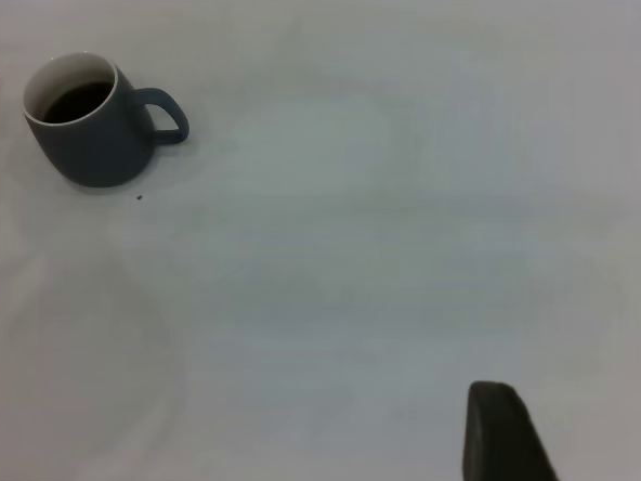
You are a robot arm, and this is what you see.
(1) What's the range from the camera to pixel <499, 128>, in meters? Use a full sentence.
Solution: The distance between the lens and pixel <499, 128> is 0.606 m.
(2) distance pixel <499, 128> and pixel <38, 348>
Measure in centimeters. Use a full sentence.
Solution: The distance from pixel <499, 128> to pixel <38, 348> is 43.7 cm.
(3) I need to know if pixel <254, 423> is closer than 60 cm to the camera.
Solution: yes
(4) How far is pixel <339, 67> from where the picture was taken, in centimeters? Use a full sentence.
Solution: Looking through the camera, pixel <339, 67> is about 65.8 cm away.
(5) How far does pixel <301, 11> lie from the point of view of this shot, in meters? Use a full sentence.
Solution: Pixel <301, 11> lies at roughly 0.703 m from the camera.
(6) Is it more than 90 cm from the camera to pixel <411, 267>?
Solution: no
